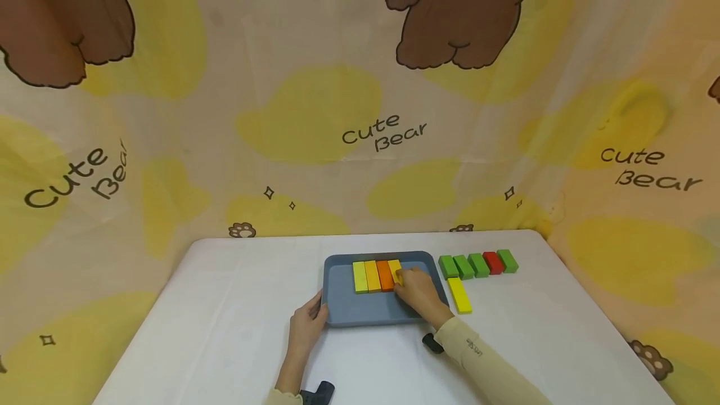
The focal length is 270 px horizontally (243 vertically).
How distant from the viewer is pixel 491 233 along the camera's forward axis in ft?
2.560

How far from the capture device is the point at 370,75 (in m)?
0.494

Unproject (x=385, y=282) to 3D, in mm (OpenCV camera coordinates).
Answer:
(51, 211, 629)

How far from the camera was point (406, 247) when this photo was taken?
28.38 inches

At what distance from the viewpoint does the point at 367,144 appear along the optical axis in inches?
23.20

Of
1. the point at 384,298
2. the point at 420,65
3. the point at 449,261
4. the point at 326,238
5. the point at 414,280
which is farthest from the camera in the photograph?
the point at 326,238

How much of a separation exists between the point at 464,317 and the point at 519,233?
0.364 meters

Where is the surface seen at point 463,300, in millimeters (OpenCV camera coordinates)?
(226, 250, 604)

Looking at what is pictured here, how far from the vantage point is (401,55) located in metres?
0.474

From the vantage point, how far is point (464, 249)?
71.3 centimetres

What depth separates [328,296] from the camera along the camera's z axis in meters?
0.619

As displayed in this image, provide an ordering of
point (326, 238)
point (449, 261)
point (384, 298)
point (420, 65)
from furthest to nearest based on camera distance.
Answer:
1. point (326, 238)
2. point (449, 261)
3. point (384, 298)
4. point (420, 65)

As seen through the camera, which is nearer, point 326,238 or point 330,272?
point 330,272

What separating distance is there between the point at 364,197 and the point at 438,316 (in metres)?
0.346

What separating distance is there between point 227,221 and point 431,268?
56.8cm

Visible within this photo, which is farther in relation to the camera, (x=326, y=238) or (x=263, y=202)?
(x=326, y=238)

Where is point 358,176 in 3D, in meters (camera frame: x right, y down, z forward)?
(-0.014, -0.069, 0.649)

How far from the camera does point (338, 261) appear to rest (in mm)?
685

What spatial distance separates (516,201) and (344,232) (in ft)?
1.627

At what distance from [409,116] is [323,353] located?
56.0cm

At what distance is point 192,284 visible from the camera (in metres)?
0.634

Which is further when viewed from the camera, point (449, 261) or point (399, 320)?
point (449, 261)

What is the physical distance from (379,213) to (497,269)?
1.094 ft
